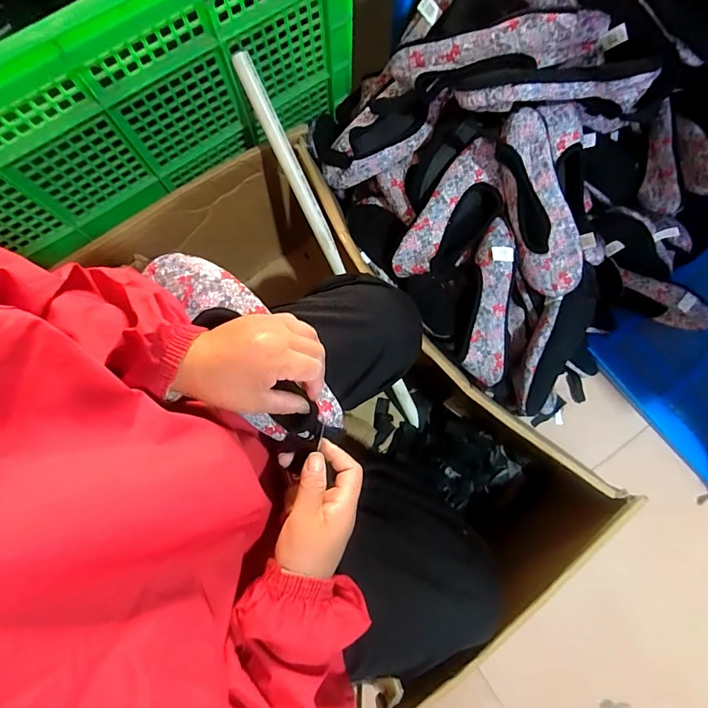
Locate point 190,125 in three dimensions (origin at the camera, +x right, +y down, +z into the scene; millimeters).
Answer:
(-230, -322, 593)

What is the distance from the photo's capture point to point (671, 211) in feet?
2.42

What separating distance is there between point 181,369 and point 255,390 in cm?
6.1

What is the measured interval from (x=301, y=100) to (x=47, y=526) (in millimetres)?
687

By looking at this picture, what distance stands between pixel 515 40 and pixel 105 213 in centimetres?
60.6

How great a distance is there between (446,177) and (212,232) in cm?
40.2

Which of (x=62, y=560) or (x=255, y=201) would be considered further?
(x=255, y=201)

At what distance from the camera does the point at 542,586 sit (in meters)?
0.53

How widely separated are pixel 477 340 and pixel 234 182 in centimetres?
45.3

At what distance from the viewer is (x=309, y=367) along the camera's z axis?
0.35 meters

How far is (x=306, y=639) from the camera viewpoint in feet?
1.04

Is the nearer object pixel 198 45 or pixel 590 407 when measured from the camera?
pixel 198 45

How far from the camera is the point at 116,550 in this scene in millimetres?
229

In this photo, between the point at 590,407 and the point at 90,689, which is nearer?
the point at 90,689

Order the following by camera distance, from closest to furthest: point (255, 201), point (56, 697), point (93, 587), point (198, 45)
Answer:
point (56, 697), point (93, 587), point (198, 45), point (255, 201)

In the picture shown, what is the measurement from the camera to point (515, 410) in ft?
2.21

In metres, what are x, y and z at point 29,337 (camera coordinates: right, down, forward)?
(-0.184, -0.009, 0.238)

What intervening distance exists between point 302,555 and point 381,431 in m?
0.53

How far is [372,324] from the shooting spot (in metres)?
0.47

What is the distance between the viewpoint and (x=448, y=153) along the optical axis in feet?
2.08

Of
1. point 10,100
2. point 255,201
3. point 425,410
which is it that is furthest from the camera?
point 425,410

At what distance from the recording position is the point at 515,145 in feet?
1.79

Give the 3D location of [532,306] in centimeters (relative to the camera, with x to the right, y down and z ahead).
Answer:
(29.8, -8.0, 70.4)
